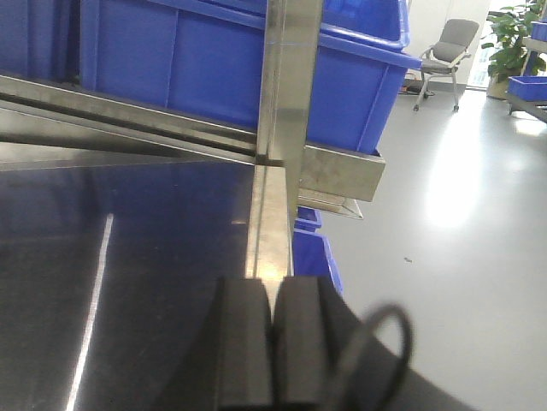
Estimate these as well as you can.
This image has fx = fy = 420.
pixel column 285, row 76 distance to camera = 517 millimetres
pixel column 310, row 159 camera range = 606 millimetres
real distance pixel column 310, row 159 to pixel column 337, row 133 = 58 millimetres
